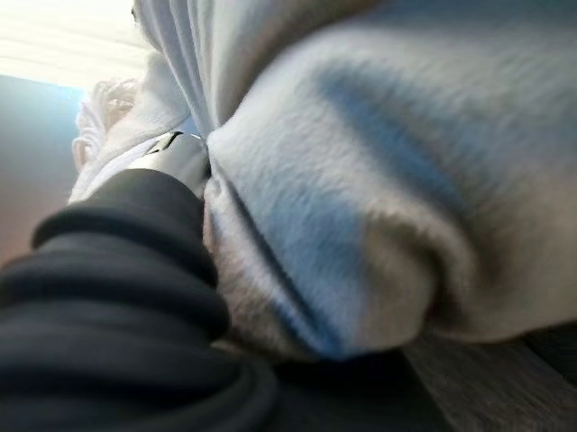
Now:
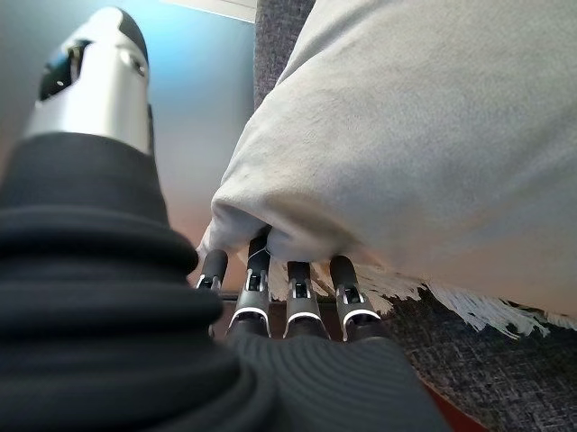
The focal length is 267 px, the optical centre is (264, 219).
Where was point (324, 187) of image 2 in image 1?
moved
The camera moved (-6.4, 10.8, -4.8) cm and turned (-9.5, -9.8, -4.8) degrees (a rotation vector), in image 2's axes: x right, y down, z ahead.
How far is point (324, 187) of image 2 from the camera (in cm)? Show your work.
Match in image 1: it moved, so can't triangulate
Depth ≈ 10.6 cm
